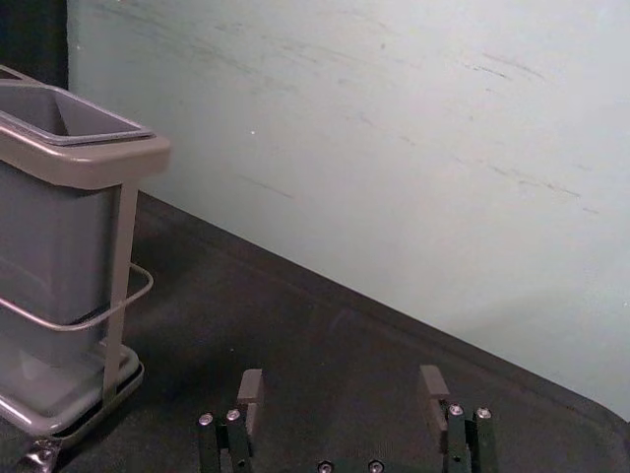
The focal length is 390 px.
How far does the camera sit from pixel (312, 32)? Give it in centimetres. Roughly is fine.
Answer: about 64 cm
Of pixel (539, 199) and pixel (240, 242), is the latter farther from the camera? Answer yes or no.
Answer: no
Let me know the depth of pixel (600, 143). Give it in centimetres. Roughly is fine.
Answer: about 56 cm
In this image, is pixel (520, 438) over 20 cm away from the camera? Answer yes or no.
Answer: yes
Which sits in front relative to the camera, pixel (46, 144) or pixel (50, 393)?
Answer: pixel (46, 144)
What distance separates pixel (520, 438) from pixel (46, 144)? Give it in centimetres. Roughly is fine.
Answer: about 38 cm
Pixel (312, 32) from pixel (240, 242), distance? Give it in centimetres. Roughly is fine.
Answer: about 41 cm
